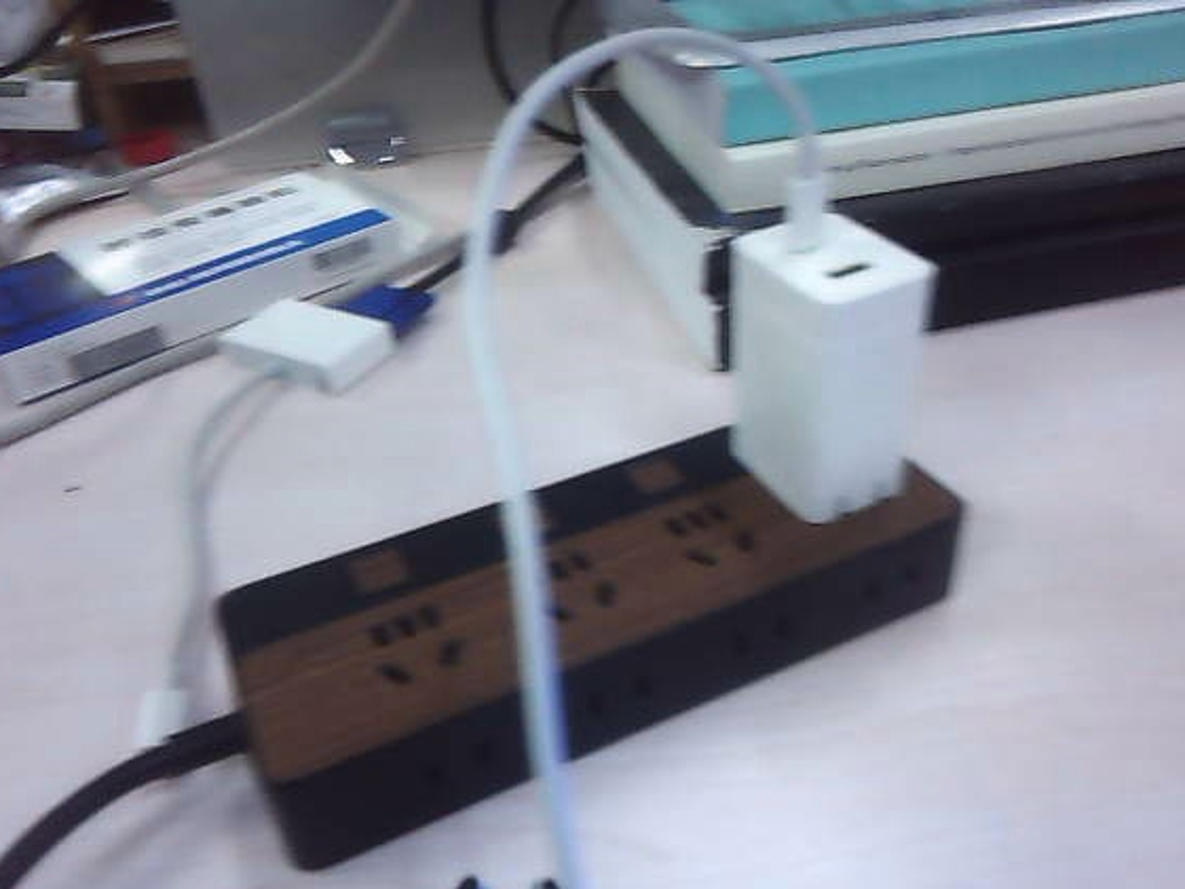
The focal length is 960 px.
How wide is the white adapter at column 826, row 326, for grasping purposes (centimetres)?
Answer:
Around 4.7 centimetres
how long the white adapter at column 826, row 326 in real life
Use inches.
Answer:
Around 3.1 inches
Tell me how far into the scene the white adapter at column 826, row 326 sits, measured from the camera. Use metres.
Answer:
Around 0.225 metres
